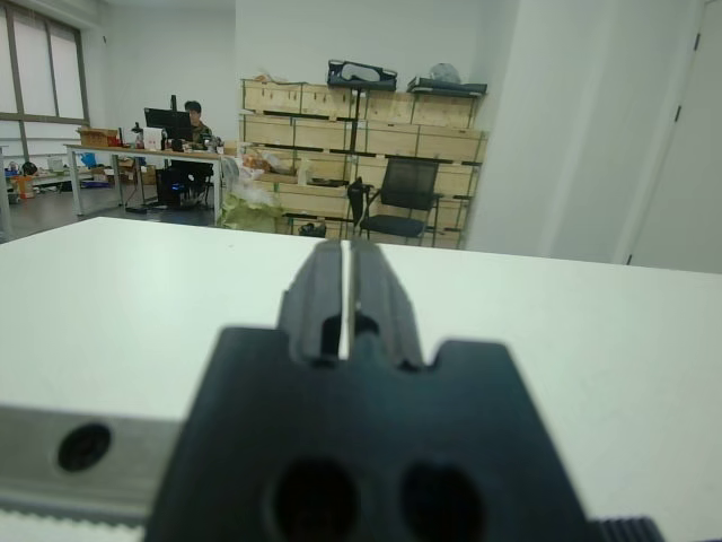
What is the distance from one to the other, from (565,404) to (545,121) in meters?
2.15

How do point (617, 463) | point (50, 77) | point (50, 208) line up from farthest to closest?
point (50, 77) > point (50, 208) > point (617, 463)

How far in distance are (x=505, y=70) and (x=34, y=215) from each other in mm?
3699

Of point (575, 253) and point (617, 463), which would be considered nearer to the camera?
point (617, 463)

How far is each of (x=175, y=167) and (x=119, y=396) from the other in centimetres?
323.0

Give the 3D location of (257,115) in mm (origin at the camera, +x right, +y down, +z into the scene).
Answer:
(-619, -1128, 2382)

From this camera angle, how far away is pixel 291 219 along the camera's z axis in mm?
2334

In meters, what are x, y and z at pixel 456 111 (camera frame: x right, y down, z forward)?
(0.769, -1.110, 2.279)

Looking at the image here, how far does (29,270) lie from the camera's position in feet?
1.31

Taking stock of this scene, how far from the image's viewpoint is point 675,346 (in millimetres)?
339

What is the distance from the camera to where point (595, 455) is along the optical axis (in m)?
0.21

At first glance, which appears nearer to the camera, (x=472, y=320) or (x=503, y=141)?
(x=472, y=320)

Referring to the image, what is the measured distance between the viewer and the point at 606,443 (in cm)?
21.6

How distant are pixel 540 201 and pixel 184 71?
375.4 cm

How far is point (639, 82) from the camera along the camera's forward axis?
170.1cm

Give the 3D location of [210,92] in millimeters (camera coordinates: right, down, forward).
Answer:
(-1451, -1964, 3599)

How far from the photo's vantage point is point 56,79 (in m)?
3.75

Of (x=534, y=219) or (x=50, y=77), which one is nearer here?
(x=534, y=219)

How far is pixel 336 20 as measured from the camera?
2.58 m

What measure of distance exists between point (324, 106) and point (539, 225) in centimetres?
162.1

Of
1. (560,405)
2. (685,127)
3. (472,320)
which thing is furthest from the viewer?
(685,127)

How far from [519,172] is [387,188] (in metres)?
0.79

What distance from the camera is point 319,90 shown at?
229.8 centimetres
